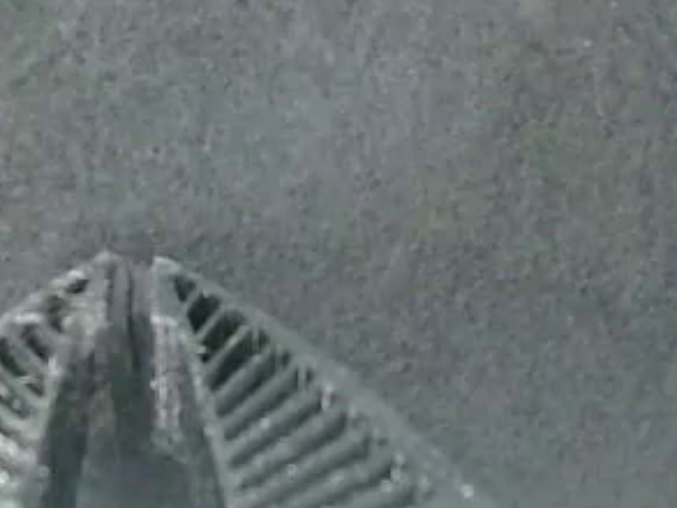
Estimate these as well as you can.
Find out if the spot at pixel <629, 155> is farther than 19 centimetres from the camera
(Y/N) N.
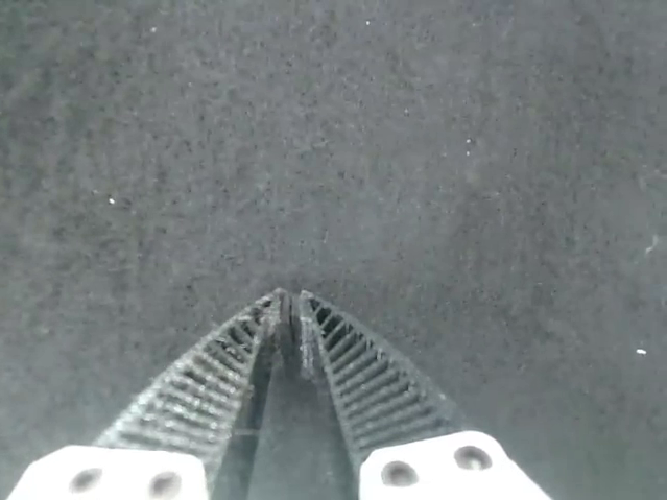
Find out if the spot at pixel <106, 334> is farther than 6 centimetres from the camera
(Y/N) Y.
